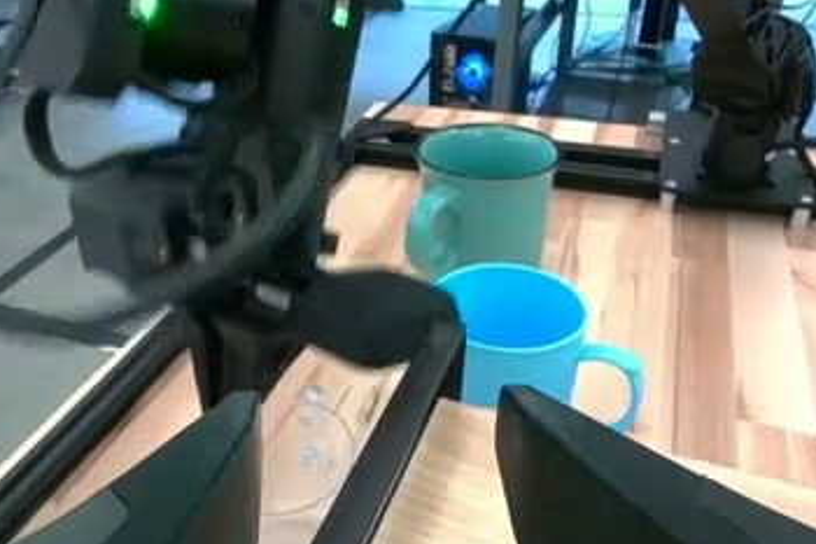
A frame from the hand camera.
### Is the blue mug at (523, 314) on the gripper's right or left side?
right

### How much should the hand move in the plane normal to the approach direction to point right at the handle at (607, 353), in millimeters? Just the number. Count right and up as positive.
(146, -110)

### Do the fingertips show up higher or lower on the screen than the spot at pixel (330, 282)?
lower

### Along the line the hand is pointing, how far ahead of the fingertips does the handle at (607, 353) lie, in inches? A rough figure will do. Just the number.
10

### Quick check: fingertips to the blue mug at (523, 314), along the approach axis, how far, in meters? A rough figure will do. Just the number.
0.32

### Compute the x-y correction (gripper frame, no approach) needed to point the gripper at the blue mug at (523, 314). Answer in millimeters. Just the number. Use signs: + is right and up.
(117, -110)

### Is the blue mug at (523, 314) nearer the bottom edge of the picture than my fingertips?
no

